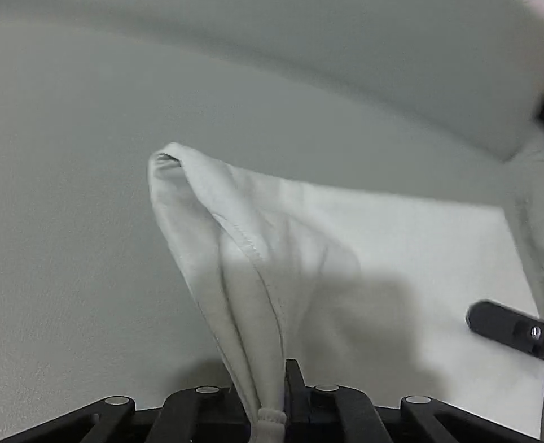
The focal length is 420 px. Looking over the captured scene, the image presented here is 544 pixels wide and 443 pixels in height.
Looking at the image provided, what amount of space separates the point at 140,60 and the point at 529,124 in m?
0.524

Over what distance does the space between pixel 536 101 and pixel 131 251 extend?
1.904 ft

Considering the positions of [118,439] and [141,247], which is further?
[141,247]

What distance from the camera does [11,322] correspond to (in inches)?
6.84

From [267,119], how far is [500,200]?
313 millimetres

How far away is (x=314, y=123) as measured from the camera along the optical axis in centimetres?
39.3

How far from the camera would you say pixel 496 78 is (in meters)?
0.494

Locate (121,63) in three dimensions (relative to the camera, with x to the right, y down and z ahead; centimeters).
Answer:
(-13.6, -14.7, 35.1)

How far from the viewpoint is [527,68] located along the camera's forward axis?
48.9cm

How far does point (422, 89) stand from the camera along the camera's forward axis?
0.494 m

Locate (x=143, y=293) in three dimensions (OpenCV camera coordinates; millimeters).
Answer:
(-67, 36, 210)

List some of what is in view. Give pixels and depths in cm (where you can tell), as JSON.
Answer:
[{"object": "sofa backrest", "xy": [270, 14], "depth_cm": 44.3}, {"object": "white garment", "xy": [383, 257]}]

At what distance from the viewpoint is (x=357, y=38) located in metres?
0.462

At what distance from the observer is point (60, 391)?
0.162m

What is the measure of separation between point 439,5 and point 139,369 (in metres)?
0.508

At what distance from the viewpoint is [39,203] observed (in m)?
0.226

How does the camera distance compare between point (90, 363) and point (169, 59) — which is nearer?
point (90, 363)
